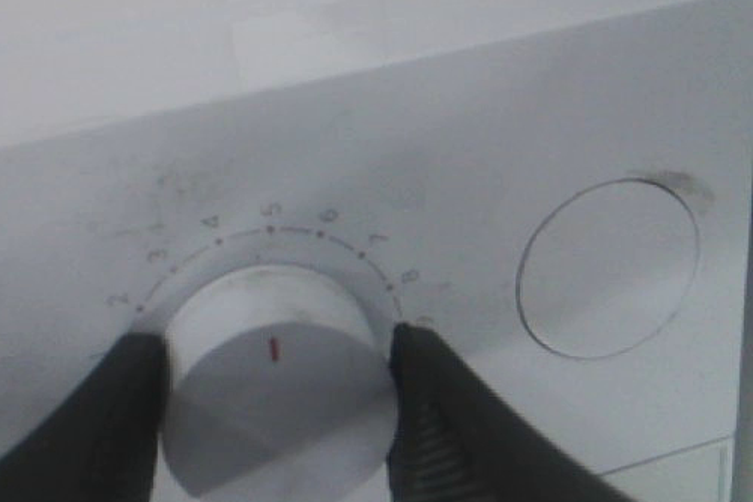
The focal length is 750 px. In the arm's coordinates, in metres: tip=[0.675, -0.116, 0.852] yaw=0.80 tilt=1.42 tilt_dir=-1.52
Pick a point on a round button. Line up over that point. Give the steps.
Round button: pixel (606, 271)
Going straight down, the gripper lands at: (272, 389)
Error right in the picture ~ -0.009 m, ignoring height (the point only appears right of the landing spot because of the viewpoint)
Error up in the picture ~ -0.006 m, ignoring height (the point only appears above the landing spot because of the viewpoint)
Picture right, in the arm's axes = (cos(yaw), sin(yaw)) = (cos(0.80), sin(0.80)) = (0.697, 0.717)
Picture up, in the arm's axes = (-sin(yaw), cos(yaw)) = (-0.717, 0.697)
Move = error right * picture right + error up * picture up = -0.009 * (0.697, 0.717) + (-0.006) * (-0.717, 0.697) = (-0.002, -0.011) m
New position = tip + move = (0.675, -0.116) + (-0.002, -0.011) = (0.673, -0.127) m
Distance to move = sqrt((-0.002)**2 + (-0.011)**2) = 0.011 m
Already lined up (within 0.02 m)? 0.011 < 0.02, so yes
